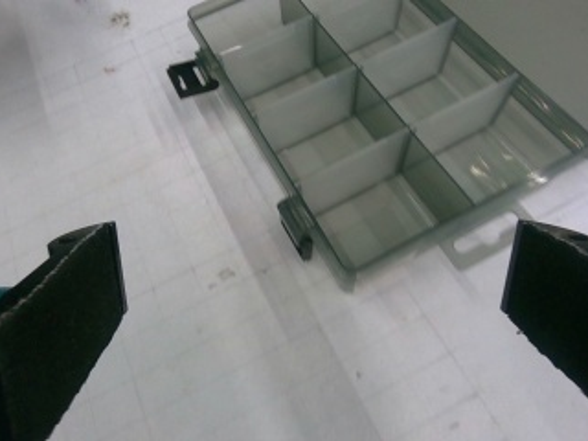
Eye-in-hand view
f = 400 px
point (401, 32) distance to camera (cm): 27.6
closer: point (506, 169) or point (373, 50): point (506, 169)
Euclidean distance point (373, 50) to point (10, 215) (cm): 26.0
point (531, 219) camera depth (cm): 21.5
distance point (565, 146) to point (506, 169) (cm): 3.5
